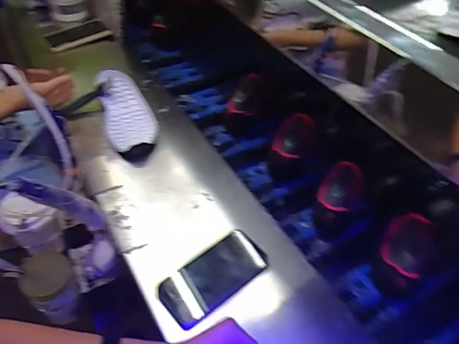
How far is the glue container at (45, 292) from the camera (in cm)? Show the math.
Edges: (53, 251), (53, 323)
Real size ≈ 11.4 cm
Size in pixels = 323 − 251 = 72 px
Focal length ≈ 390 px
Depth = focal length × real size / size in pixels = 390 × 11.4 / 72 = 61.8 cm
